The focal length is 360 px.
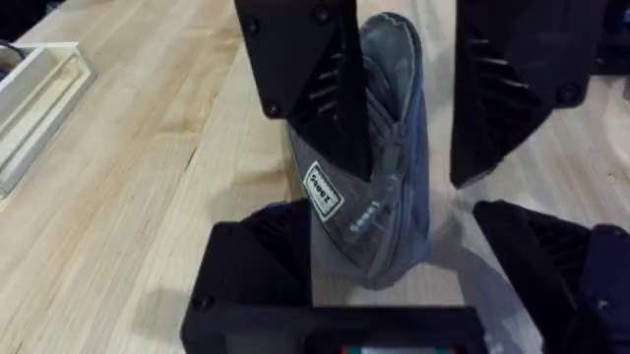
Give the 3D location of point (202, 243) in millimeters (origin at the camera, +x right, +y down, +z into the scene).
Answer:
(-80, 46, 261)

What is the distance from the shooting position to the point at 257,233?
0.13 m

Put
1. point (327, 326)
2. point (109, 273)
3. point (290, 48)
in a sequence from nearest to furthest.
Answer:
point (327, 326) → point (290, 48) → point (109, 273)

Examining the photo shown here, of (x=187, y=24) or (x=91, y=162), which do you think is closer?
(x=91, y=162)

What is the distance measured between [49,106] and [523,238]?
1.397ft

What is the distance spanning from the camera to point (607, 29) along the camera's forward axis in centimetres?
39.5

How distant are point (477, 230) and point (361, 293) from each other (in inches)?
3.84

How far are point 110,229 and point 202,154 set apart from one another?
3.74 inches

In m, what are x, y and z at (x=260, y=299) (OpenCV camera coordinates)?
(-0.015, 0.034, 0.102)

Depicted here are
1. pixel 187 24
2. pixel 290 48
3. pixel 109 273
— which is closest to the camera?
pixel 290 48

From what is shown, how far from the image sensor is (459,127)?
0.575ft

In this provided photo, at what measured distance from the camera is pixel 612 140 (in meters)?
0.31

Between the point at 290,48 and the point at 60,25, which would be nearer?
the point at 290,48

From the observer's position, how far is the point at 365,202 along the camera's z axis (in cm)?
19.8

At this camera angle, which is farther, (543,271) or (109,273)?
(109,273)

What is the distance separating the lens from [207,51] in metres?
0.44

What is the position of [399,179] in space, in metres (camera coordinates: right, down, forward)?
(0.045, -0.001, 0.186)

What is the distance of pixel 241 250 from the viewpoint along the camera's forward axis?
0.12 meters

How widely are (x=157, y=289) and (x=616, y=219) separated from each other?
325mm

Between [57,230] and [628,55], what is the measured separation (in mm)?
554

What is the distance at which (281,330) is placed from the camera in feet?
0.28

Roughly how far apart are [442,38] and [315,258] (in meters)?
0.33

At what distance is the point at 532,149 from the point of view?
0.31 metres
